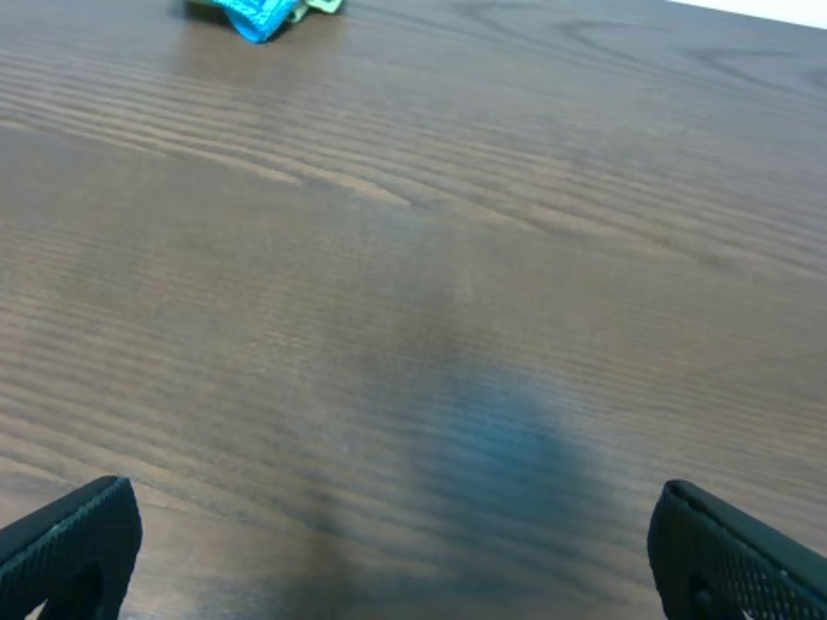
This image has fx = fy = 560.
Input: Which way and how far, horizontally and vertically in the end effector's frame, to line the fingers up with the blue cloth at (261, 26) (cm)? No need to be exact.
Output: Left: 9 cm, up: 8 cm
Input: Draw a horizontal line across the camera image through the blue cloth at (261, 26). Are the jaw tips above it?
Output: No
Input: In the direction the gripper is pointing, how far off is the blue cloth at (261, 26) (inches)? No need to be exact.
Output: 14 in
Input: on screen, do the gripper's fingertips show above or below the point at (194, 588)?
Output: Above
